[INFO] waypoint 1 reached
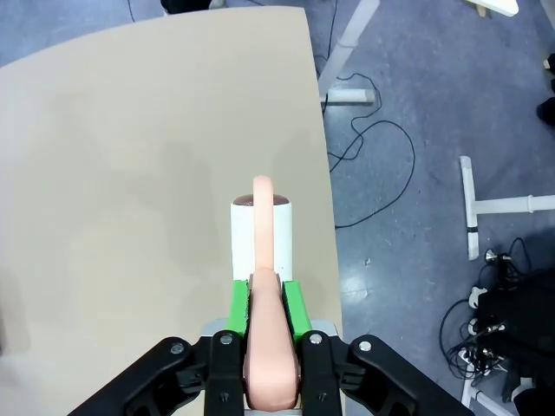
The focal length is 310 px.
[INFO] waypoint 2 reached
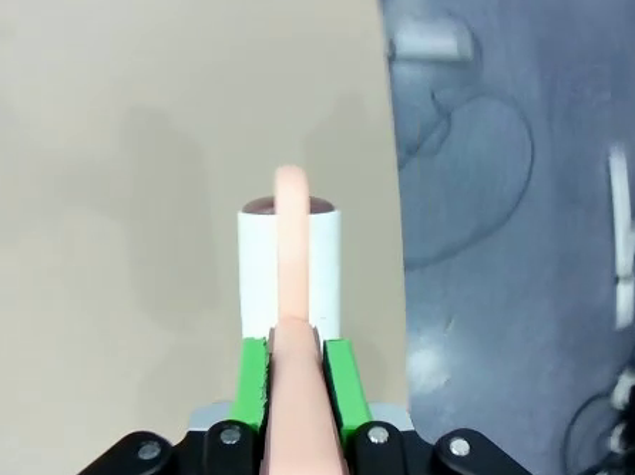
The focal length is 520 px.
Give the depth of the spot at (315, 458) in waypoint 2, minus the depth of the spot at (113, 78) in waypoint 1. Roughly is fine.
-25 cm
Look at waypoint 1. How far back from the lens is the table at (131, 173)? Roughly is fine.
About 34 cm
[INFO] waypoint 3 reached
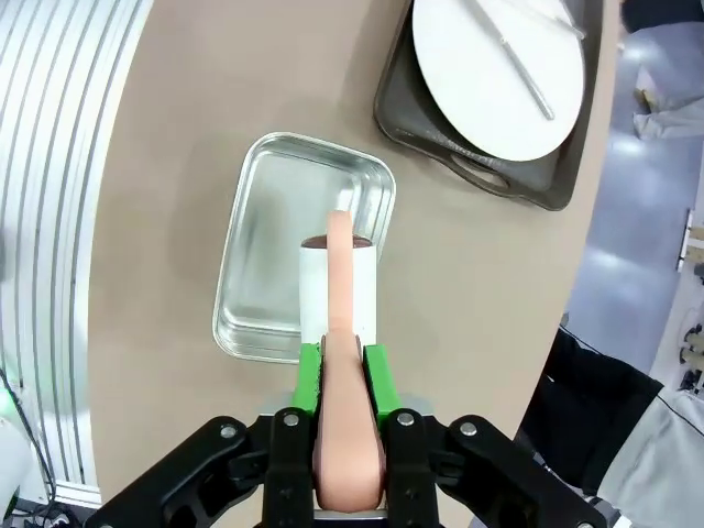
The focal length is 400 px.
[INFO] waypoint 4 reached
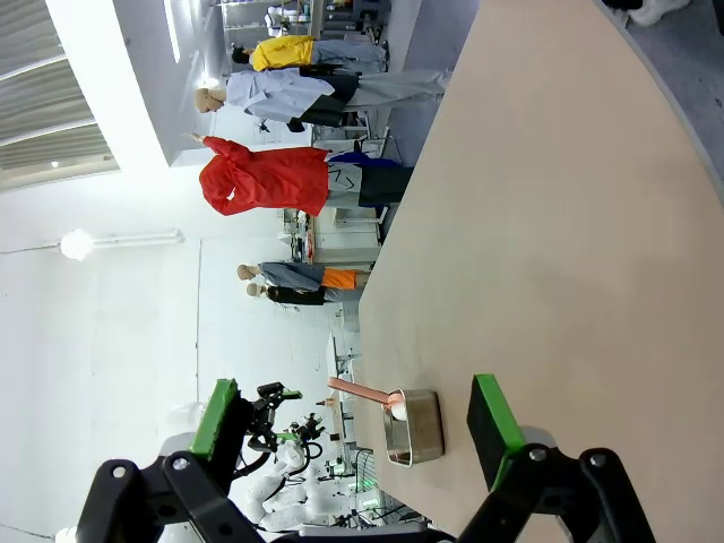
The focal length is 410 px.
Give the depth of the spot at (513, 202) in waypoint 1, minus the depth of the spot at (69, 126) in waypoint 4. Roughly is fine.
-328 cm
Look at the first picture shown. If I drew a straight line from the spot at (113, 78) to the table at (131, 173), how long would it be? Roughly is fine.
About 13 cm
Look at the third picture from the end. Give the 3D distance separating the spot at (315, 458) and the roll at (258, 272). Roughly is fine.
About 10 cm
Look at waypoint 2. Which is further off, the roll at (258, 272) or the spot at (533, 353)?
The spot at (533, 353)
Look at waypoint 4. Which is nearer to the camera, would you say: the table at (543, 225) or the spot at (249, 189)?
The table at (543, 225)
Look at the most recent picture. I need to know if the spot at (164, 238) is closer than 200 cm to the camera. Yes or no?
No
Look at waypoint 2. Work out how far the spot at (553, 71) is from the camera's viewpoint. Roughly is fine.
About 122 cm
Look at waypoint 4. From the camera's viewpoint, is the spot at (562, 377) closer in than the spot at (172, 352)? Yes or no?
Yes
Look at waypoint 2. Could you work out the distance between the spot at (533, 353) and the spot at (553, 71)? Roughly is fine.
About 73 cm
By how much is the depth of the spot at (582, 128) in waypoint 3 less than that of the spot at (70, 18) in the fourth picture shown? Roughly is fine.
179 cm
